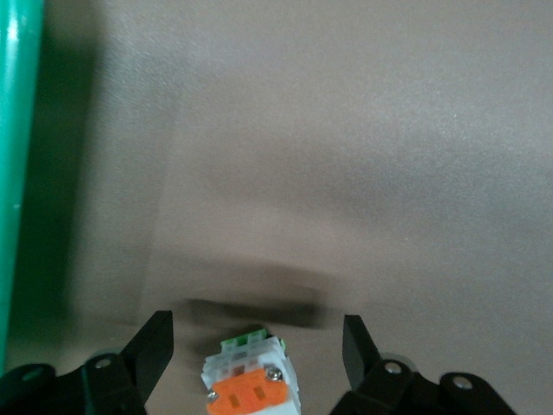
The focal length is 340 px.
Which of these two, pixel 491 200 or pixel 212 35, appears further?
pixel 491 200

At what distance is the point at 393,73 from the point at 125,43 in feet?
0.347

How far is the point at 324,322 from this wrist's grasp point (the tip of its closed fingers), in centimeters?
3.3

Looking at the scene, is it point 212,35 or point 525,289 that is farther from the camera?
point 525,289

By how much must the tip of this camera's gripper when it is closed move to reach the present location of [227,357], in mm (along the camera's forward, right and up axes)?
(-9, -14, -6)

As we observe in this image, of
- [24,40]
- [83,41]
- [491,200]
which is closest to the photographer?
[24,40]

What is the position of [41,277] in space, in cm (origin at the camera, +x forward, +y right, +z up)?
(15.2, -10.9, -3.0)

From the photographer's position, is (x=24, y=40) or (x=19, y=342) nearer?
(x=24, y=40)

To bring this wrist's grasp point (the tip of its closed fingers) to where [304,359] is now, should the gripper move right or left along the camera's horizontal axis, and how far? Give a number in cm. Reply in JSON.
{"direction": "right", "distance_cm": 2.3}

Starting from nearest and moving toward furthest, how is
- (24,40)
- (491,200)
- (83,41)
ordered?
(24,40) < (83,41) < (491,200)

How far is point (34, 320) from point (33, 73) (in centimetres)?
11.4

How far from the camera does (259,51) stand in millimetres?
131

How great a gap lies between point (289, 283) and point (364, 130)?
0.251 ft

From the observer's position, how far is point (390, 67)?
0.439 feet

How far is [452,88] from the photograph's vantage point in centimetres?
13.6

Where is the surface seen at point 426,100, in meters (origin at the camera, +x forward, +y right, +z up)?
(0.137, 0.061, 0.046)

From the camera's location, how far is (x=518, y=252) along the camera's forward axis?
15.7cm

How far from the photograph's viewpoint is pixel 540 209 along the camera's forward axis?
0.152 meters

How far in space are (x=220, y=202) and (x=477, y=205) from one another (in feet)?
0.378

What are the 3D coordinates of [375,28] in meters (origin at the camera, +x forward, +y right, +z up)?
(0.130, 0.038, 0.071)

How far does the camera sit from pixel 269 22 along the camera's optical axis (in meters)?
0.128

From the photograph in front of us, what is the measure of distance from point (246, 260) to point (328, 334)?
5.6 cm

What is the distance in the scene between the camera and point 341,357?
0.170 metres

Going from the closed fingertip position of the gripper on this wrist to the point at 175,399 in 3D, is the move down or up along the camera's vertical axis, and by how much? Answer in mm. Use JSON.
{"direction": "down", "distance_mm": 36}

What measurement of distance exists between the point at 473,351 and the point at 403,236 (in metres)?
0.077

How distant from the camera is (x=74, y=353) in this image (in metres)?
0.164

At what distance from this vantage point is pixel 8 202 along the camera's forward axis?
117 millimetres
